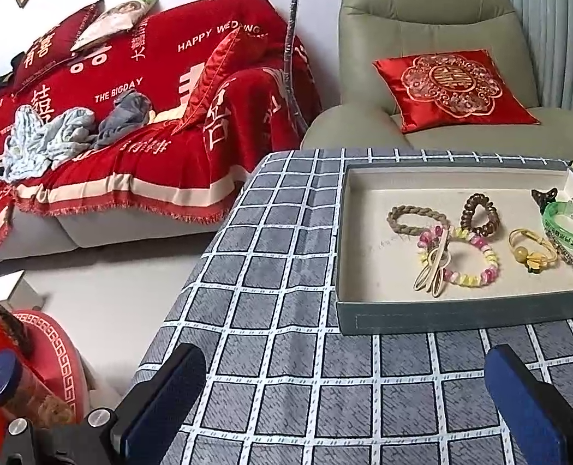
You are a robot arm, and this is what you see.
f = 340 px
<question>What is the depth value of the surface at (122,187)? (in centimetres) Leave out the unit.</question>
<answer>100.4</answer>
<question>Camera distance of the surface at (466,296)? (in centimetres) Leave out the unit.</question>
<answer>22.8</answer>
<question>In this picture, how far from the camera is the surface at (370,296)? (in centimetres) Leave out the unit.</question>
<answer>25.0</answer>
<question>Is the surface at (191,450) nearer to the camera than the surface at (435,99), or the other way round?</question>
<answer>surface at (191,450)</answer>
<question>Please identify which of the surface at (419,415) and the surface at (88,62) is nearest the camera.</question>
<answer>surface at (419,415)</answer>
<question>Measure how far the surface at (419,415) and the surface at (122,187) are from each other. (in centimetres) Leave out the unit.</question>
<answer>107.0</answer>
